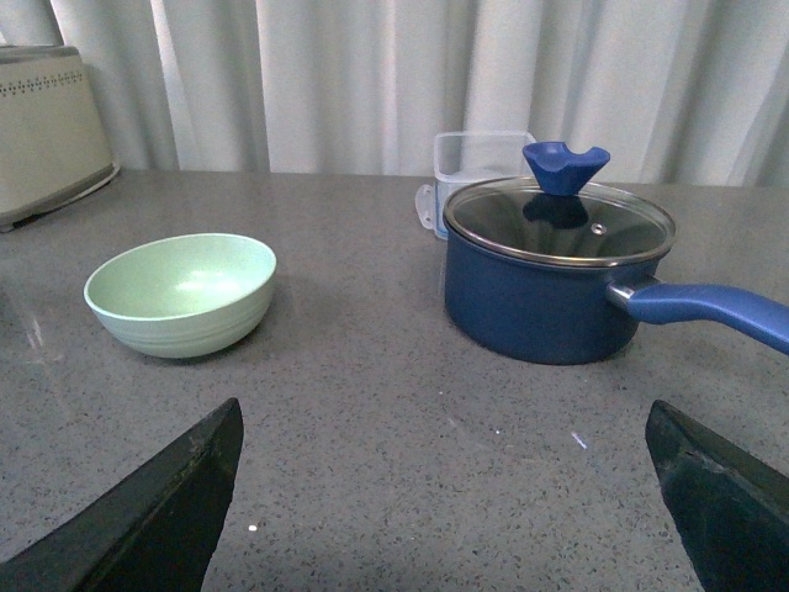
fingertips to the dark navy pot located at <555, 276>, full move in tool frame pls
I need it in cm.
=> It's 9.4 cm right, 7.4 cm down and 20.6 cm forward.
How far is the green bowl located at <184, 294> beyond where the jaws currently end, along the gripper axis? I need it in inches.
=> Around 11.6 in forward.
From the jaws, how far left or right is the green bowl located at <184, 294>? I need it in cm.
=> Something like 19.2 cm left.
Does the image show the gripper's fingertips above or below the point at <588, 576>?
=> The gripper's fingertips appear above the point at <588, 576> in the image.
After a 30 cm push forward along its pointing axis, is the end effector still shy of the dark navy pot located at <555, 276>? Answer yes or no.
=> no
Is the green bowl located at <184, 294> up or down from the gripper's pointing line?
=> In the end effector's frame, pointing straight at the green bowl located at <184, 294> requires the gripper to move down.
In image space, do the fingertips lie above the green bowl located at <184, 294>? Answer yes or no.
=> No.
